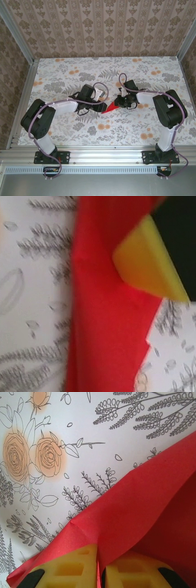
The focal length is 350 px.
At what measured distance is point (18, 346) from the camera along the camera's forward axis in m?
0.133

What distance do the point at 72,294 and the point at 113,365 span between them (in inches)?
1.34

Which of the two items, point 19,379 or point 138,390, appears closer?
point 19,379

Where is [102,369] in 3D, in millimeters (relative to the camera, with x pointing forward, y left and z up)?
(136, -2, -30)

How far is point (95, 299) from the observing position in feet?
0.476

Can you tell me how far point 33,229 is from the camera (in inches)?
5.85

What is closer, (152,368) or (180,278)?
(180,278)

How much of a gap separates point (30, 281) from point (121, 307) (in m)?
0.040

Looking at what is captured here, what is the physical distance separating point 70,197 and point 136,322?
62mm

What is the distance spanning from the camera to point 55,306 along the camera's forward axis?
144mm

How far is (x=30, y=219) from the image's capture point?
0.149 metres

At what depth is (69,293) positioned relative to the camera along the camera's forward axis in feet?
0.487

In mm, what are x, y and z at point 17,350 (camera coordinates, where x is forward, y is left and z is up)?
(133, 30, -21)

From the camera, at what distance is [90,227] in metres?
0.154

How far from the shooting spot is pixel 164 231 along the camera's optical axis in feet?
0.402

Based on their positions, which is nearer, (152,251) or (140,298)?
(152,251)

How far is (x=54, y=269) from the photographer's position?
0.486ft

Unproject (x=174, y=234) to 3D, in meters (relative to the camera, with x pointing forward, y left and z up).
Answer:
(0.121, -0.026, 0.020)
